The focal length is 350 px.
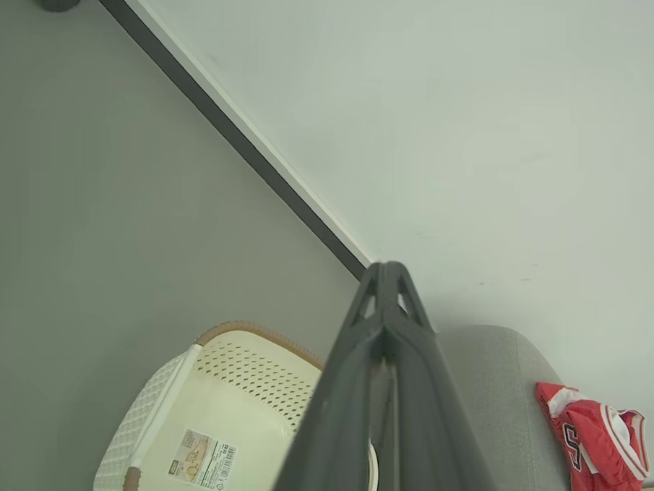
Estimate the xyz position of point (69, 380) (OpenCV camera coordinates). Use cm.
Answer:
(-28.6, 15.1, 41.8)

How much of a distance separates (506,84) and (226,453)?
697 millimetres

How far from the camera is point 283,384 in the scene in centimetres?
52.0

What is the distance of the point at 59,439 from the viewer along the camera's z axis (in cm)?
39.0

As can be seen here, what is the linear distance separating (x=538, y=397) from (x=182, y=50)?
0.848 m

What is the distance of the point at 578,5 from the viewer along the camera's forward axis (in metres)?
0.436

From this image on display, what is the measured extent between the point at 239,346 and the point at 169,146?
1.252 ft

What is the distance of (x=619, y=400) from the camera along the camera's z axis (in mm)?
867

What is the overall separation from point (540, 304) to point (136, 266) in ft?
2.633

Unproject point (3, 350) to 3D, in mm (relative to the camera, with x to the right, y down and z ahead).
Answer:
(-331, 108, 390)

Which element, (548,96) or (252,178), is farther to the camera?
(252,178)

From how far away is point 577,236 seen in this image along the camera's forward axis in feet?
2.057

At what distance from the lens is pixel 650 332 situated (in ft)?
2.329

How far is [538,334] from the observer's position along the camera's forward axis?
80.4cm

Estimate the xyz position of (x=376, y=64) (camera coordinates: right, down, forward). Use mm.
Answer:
(81, -288, 559)

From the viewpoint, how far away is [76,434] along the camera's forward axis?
1.320ft

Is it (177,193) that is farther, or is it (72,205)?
(177,193)

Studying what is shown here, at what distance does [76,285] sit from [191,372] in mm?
175

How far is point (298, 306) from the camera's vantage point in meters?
0.710

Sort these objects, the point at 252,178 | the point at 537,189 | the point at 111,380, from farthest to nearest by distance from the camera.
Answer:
1. the point at 252,178
2. the point at 537,189
3. the point at 111,380

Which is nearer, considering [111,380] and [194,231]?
[111,380]

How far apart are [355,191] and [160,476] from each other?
54.2 cm

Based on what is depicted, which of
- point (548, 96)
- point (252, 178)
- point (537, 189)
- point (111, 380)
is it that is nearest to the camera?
point (111, 380)
